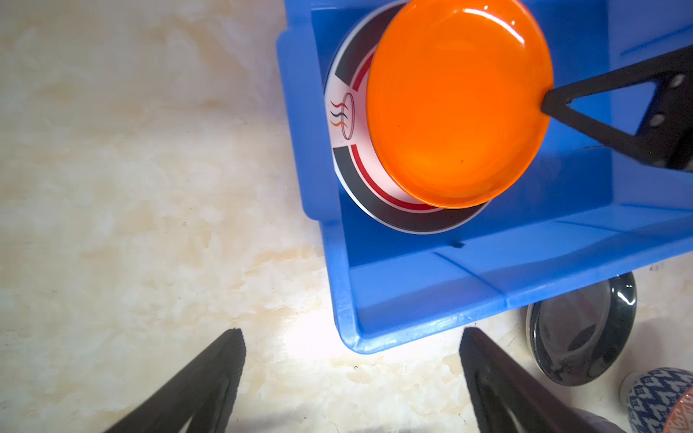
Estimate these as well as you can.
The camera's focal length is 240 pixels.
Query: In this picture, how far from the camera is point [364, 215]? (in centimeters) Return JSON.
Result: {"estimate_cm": 23.3}
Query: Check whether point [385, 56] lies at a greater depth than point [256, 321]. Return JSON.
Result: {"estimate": false}
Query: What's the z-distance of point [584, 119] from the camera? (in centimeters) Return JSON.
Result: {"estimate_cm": 18.0}
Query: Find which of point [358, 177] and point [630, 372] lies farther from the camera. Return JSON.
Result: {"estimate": "point [630, 372]"}
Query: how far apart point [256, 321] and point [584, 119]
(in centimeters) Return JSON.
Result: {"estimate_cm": 30.7}
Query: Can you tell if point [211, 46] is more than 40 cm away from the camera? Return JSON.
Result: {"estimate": false}
